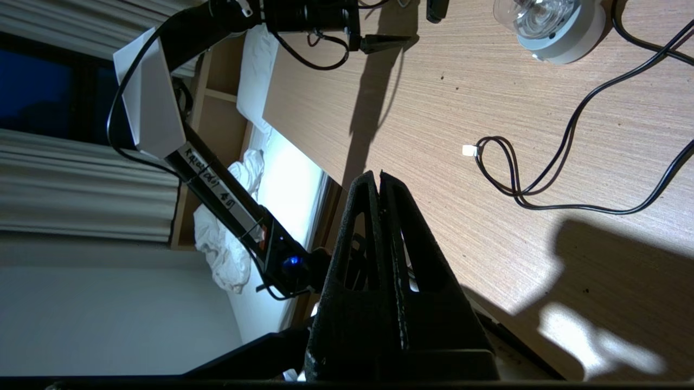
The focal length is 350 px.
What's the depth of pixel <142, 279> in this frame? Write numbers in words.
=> two hundred eighteen centimetres
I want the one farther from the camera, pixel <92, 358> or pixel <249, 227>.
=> pixel <92, 358>
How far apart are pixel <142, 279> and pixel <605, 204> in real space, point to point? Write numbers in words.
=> two hundred forty-seven centimetres
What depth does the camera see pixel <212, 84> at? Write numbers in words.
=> two hundred nineteen centimetres
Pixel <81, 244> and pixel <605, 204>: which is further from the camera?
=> pixel <81, 244>
